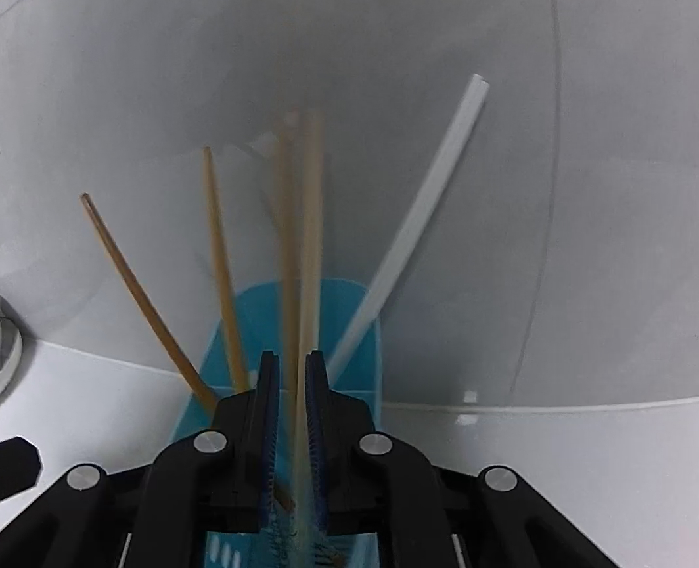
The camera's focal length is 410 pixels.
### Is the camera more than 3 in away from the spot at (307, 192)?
Yep

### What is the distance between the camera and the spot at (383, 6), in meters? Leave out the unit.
0.138

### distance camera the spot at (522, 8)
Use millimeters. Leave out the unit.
127

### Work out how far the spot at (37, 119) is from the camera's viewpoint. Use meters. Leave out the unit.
0.196

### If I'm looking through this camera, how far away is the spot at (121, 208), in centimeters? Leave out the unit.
23.0

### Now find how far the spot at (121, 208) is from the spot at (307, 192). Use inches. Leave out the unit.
5.2

